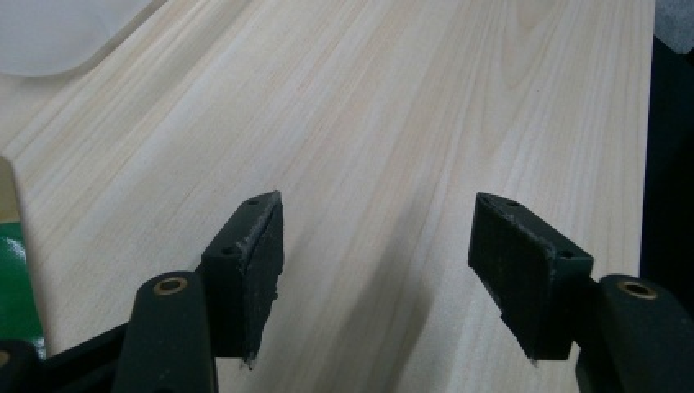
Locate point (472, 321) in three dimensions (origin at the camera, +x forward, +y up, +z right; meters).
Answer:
(0.121, -0.042, 0.043)

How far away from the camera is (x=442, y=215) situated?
0.134m

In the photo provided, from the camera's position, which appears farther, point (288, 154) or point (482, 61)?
point (482, 61)

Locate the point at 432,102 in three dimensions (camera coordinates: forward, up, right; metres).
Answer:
(0.154, 0.041, 0.037)

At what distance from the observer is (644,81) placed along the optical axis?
7.06 inches

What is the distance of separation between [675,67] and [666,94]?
33 millimetres

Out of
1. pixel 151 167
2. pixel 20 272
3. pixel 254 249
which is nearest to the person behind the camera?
pixel 254 249

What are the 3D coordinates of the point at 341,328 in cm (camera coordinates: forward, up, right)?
(11.4, -4.2, -0.2)

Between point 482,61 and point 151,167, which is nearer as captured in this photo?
point 151,167

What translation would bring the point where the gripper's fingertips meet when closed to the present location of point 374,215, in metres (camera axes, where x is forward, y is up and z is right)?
(0.017, 0.001, 0.000)

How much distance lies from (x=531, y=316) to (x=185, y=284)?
2.72 inches

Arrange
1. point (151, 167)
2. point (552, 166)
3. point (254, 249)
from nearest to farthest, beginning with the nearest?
point (254, 249) → point (151, 167) → point (552, 166)

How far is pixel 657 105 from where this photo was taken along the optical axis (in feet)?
0.847

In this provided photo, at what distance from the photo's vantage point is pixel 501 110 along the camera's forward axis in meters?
0.158

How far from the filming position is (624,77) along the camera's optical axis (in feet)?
0.584

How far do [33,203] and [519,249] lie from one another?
0.145 metres

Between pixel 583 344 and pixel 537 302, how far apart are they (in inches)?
0.40

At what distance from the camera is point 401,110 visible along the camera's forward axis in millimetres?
150

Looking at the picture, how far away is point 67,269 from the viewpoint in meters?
0.109

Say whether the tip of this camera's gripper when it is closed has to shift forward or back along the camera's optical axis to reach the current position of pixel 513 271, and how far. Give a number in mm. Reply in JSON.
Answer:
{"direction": "back", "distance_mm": 33}

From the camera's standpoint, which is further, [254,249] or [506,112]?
[506,112]

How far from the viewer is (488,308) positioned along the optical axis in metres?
0.123

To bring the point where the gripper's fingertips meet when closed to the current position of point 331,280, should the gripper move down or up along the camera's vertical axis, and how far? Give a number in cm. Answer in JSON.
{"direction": "down", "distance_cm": 2.1}

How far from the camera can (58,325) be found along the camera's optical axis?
10.3 centimetres

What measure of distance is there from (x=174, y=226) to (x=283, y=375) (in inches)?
2.35

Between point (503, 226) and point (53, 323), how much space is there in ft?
0.420

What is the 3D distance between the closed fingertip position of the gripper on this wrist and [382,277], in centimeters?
2.2
